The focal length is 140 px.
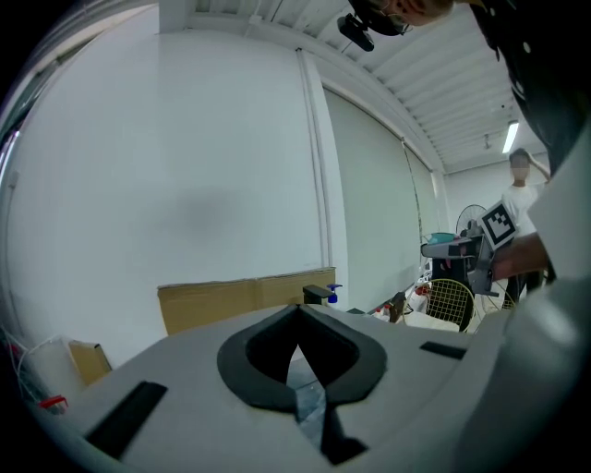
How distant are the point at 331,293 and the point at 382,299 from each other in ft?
3.439

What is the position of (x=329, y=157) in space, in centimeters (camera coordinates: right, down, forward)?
(15.5, -37.0, 60.3)

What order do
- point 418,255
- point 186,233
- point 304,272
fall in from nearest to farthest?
point 186,233 → point 304,272 → point 418,255

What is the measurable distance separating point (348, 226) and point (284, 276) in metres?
0.613

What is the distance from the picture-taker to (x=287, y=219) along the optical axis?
0.511 metres

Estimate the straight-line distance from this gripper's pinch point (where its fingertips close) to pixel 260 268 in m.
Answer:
0.368

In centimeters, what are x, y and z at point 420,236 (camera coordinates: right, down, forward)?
(179.2, 1.2, 162.5)

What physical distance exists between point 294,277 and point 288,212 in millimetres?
239

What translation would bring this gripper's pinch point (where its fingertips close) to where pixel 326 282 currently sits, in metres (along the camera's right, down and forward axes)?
(0.110, 0.132, 0.417)

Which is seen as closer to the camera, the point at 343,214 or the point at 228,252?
the point at 228,252

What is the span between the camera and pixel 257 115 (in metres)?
0.478

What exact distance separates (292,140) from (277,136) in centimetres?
7.0

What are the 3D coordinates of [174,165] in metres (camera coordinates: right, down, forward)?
(-0.397, -0.228, 0.342)

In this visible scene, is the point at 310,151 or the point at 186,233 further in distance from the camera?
the point at 310,151

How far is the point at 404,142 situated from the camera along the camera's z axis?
169.3 centimetres

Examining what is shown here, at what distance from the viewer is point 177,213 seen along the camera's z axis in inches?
13.68

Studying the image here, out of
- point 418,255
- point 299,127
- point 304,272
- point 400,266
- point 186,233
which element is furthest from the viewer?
point 418,255

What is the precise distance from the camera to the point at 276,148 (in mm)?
510

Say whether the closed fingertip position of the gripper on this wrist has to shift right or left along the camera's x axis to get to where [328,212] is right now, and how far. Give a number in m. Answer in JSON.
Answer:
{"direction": "right", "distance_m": 0.126}

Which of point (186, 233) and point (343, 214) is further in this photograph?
point (343, 214)

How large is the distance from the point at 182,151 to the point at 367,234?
45.82 inches

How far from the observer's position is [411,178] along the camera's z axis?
64.65 inches

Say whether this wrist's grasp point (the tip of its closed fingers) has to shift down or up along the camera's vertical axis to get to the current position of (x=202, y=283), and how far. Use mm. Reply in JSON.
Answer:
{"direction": "down", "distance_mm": 91}

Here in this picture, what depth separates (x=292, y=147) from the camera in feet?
1.789

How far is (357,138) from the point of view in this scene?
3.526ft

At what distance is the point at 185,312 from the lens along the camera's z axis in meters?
0.321

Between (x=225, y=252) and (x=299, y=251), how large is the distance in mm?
259
